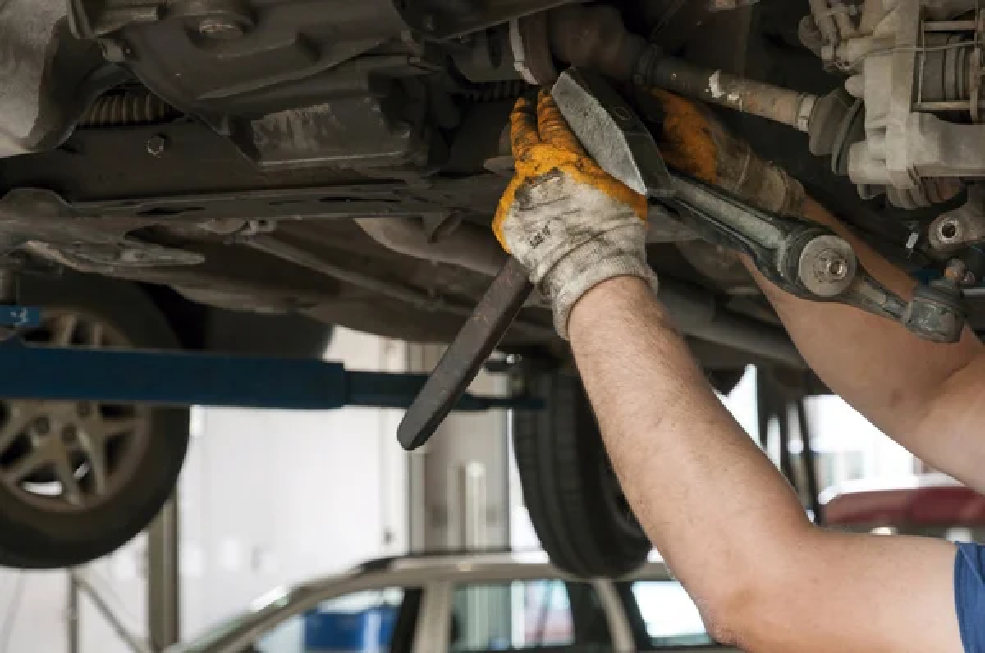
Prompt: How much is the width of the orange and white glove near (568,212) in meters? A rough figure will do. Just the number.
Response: 0.1

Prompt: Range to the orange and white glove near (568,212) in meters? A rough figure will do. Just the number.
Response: 1.6

